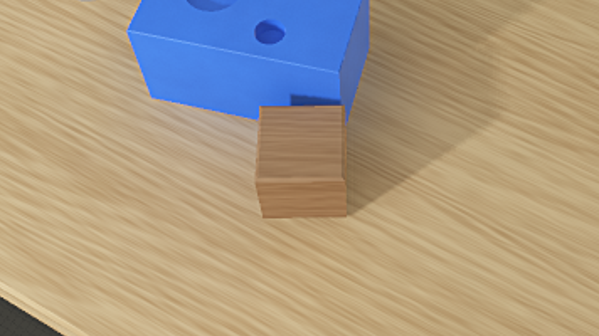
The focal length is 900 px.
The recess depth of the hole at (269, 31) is 0.008 m.
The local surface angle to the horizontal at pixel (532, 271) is 0°.
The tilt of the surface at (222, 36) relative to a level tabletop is 0°.
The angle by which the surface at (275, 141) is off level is 0°.
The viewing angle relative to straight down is 28°.
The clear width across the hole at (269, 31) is 0.014 m.
